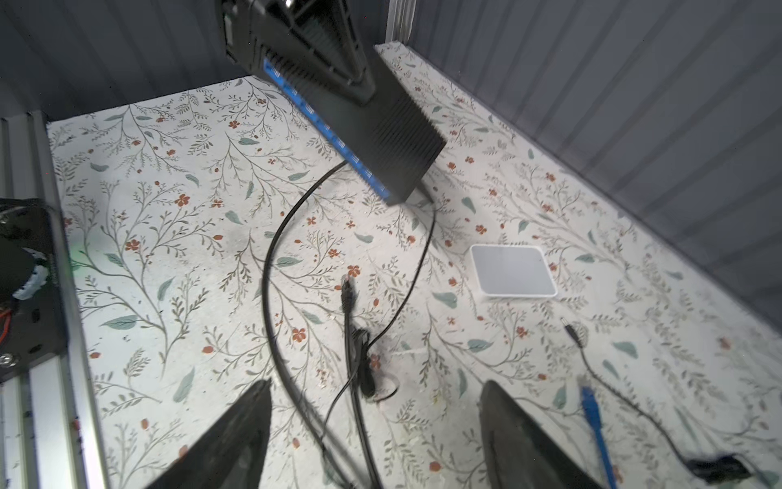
Is the sign of range_to(the plug at 346,287) minus range_to(the switch at 402,139) negative or positive? -> positive
Compared with the switch at 402,139, does the plug at 346,287 need the focus ring turned more toward infinity? -> yes
